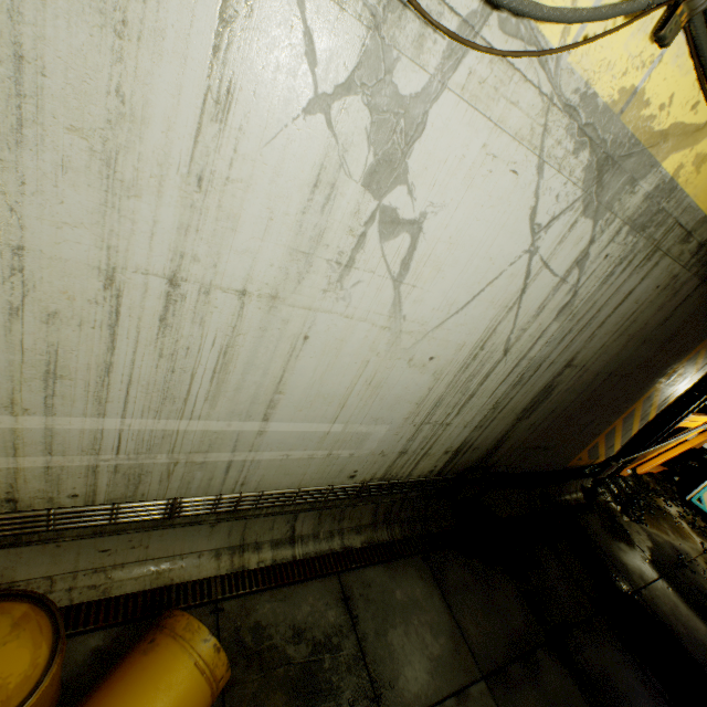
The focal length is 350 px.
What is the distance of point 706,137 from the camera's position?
10.0ft

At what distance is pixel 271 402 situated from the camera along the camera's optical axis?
3148 millimetres

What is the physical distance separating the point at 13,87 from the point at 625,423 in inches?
366

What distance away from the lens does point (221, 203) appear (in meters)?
2.02

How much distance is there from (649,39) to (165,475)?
495cm

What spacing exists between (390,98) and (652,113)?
2226mm

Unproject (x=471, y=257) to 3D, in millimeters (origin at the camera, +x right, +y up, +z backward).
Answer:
(980, 796, -2945)

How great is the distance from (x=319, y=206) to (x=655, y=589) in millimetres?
9624

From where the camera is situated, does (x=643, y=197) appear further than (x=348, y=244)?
Yes

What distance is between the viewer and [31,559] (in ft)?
10.5

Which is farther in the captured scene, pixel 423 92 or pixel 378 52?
pixel 423 92

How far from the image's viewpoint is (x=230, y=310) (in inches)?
96.5

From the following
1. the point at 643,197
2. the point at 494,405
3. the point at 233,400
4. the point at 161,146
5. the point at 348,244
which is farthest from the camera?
the point at 494,405

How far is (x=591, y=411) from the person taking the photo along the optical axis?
19.9 feet

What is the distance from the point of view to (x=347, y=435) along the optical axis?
12.8ft

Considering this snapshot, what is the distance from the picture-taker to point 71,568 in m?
3.37

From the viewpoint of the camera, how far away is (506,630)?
4926mm

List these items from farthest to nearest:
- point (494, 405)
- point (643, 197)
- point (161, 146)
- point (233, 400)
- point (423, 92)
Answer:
point (494, 405)
point (643, 197)
point (233, 400)
point (423, 92)
point (161, 146)

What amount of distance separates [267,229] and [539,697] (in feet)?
20.3

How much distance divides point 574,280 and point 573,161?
1.30 meters

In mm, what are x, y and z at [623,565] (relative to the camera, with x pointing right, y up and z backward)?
(5489, -4299, -7184)

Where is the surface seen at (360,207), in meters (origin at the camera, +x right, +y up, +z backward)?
(0.05, 0.96, -2.33)

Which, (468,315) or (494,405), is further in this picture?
(494,405)
